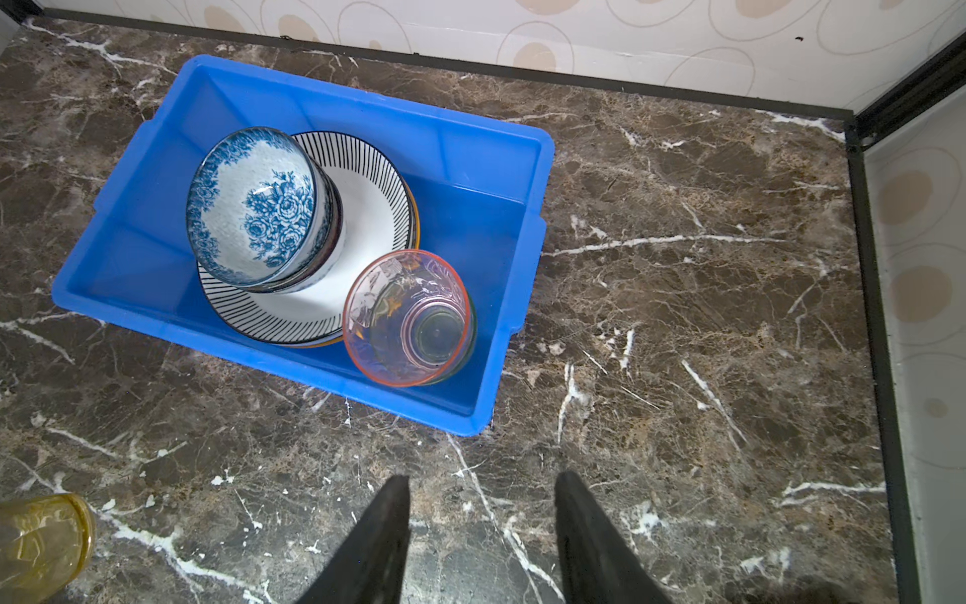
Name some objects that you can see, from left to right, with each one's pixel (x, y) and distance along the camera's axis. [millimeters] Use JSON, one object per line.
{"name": "blue floral bowl", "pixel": [259, 210], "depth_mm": 305}
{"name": "white striped plate", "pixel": [381, 218], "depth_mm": 341}
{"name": "blue plastic bin", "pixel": [477, 183], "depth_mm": 370}

